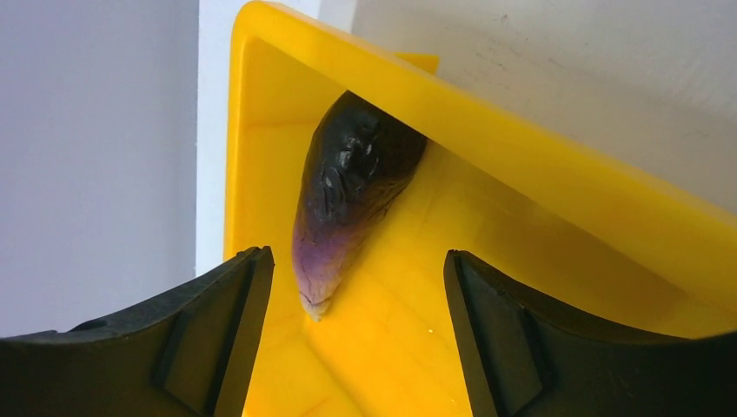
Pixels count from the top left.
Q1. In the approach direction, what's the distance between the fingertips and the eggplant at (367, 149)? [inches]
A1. Something like 0.9 inches.

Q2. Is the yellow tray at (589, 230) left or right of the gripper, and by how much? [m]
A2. Close to 0.046 meters right.

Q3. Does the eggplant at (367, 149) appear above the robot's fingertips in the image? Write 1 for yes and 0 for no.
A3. 1.

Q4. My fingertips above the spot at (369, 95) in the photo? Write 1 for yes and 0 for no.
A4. 0.

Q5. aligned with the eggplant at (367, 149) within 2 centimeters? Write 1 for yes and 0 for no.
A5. 0

